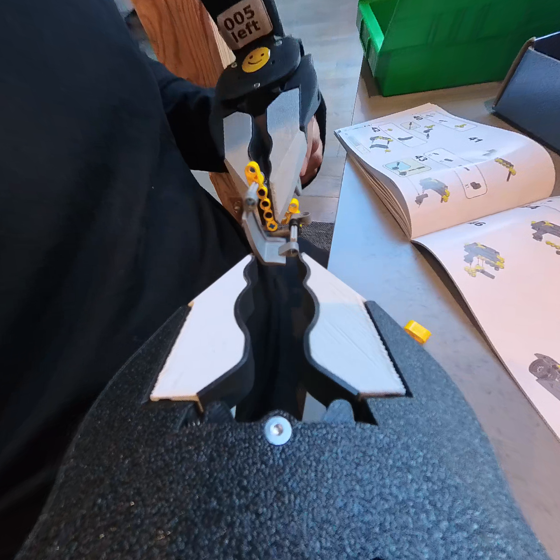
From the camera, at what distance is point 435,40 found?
0.268 metres

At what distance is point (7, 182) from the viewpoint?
10.8cm

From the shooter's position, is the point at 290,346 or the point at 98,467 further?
the point at 290,346

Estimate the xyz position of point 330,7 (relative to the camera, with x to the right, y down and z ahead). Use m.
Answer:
(0.578, -3.128, 2.700)

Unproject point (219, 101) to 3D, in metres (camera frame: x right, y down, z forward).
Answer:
(-0.052, -0.152, 0.200)

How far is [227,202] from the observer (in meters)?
1.002

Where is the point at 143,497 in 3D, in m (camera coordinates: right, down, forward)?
(-0.024, 0.039, 0.042)

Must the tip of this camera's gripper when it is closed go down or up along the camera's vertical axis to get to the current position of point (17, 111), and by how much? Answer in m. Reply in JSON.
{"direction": "up", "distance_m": 0.071}

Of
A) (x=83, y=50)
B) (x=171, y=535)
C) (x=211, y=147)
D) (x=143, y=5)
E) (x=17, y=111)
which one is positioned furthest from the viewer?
(x=143, y=5)

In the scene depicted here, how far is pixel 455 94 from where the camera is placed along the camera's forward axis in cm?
30.3

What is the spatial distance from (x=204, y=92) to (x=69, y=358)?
1.052 feet

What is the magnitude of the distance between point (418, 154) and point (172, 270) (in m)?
0.252

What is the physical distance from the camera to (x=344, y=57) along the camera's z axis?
199.4 cm

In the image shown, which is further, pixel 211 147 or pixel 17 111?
pixel 211 147

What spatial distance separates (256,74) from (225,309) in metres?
0.197

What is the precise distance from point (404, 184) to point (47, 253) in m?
0.247

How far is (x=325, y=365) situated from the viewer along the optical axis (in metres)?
0.070

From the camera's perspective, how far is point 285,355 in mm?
179

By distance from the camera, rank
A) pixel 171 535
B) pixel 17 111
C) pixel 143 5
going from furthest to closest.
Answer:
pixel 143 5 → pixel 17 111 → pixel 171 535

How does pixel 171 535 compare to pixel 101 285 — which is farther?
pixel 101 285

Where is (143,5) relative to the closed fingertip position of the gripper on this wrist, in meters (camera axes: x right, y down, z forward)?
(-0.313, -0.613, 0.384)

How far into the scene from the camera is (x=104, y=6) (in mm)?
176

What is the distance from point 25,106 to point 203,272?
0.139 meters

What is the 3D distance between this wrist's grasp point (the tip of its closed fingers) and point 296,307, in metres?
0.060

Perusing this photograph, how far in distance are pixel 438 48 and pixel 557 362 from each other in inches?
13.68

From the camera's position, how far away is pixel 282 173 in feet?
0.518

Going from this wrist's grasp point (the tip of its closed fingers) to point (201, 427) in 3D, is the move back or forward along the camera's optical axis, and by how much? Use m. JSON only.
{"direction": "back", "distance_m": 0.101}
